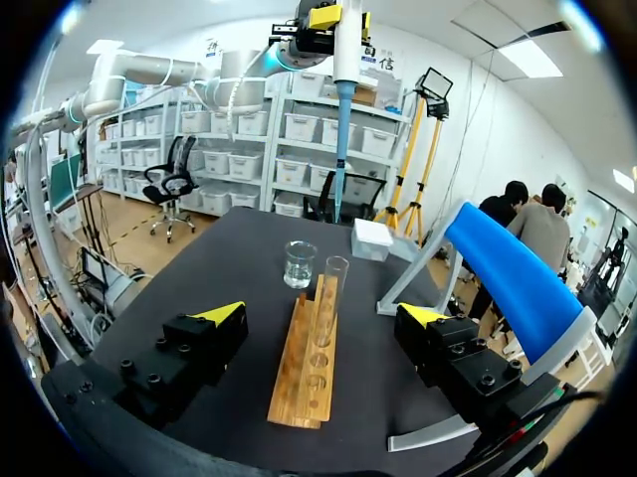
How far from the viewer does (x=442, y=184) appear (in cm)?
219.0

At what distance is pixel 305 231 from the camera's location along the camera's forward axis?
0.68m

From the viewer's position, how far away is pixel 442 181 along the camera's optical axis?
2176mm

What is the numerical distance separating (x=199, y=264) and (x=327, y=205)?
48.10 inches

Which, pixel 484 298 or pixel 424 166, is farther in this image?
pixel 424 166

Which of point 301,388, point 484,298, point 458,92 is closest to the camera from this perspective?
point 301,388

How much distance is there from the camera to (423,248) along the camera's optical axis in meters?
0.34

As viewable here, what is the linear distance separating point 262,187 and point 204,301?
5.616 feet

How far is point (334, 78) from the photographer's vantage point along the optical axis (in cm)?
15.6

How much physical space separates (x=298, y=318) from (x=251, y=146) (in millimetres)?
2176

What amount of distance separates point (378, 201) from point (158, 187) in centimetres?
216.2

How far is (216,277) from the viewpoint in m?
0.41

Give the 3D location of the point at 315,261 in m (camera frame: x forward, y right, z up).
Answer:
(0.537, -0.020, -0.074)

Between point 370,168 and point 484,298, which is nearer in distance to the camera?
point 484,298

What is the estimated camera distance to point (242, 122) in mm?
1648

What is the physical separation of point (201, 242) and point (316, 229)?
0.37m

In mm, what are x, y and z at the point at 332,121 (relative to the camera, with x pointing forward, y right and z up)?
(1581, 84, 931)

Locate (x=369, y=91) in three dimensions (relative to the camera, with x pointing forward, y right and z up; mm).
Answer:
(1655, 451, 1360)

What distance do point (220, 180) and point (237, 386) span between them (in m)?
2.50

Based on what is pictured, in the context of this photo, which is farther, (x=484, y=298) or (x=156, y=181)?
(x=156, y=181)

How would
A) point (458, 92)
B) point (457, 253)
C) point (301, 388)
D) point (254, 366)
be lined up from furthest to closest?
point (458, 92), point (457, 253), point (254, 366), point (301, 388)

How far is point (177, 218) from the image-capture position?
186.7 cm

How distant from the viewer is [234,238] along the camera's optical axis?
56.0 cm
